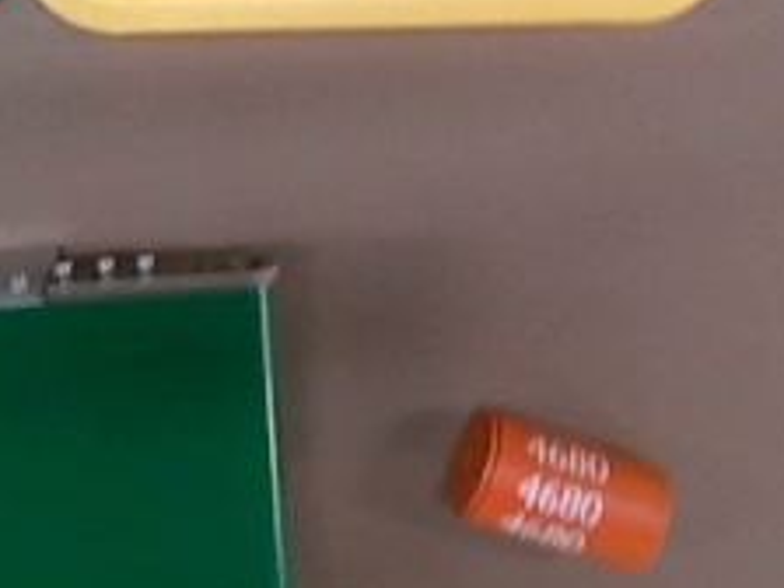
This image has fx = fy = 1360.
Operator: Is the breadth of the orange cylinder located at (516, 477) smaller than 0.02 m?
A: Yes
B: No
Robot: B: No
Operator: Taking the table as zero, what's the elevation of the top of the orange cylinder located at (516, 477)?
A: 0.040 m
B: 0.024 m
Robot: A: 0.040 m
